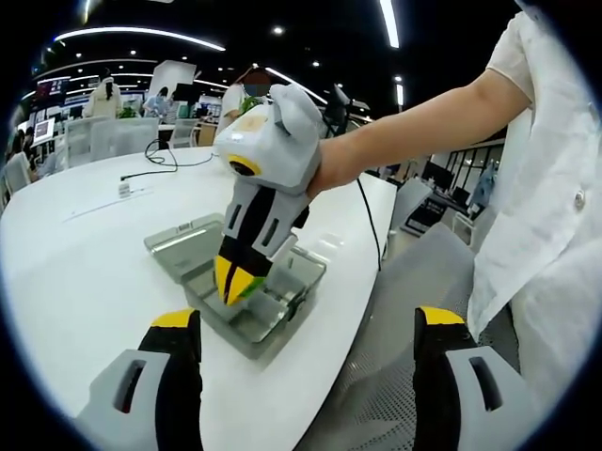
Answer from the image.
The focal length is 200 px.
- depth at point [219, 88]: 421.6 centimetres
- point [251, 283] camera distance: 17.2 centimetres
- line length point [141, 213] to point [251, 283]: 35.6 centimetres
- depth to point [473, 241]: 172.3 centimetres
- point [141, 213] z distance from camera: 32.7 centimetres
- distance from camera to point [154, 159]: 68.6 centimetres
